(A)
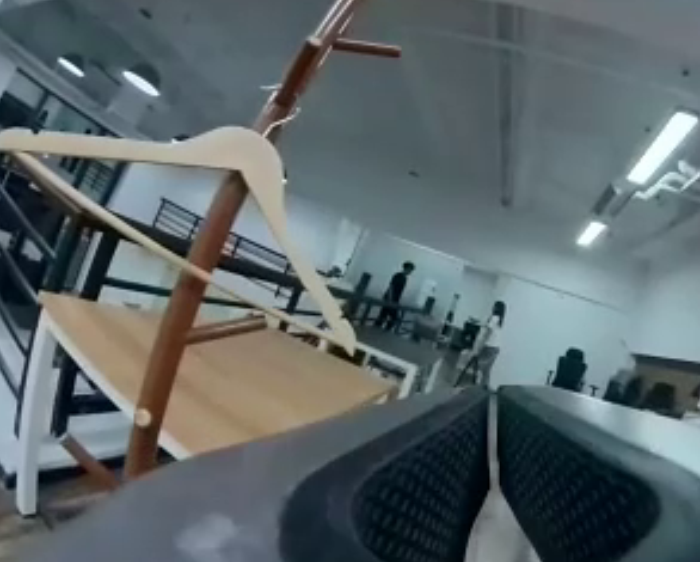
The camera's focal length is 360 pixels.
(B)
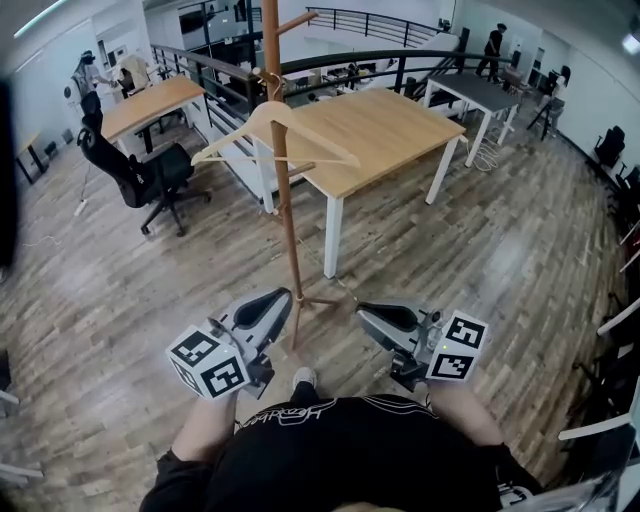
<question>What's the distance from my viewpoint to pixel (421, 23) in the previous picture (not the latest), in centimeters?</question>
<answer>Approx. 261 cm</answer>
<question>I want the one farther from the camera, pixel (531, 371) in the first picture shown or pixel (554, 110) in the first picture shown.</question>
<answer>Pixel (531, 371) in the first picture shown</answer>
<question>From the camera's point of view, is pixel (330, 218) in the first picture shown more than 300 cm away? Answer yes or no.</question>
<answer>Yes</answer>
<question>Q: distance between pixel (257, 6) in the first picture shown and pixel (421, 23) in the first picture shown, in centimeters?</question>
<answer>Approx. 188 cm</answer>
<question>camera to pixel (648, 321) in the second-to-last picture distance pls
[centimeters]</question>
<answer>Approx. 436 cm</answer>
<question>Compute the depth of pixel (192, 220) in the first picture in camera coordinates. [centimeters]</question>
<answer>Approx. 743 cm</answer>
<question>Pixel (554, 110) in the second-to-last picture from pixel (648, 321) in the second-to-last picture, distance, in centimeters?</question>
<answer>Approx. 390 cm</answer>
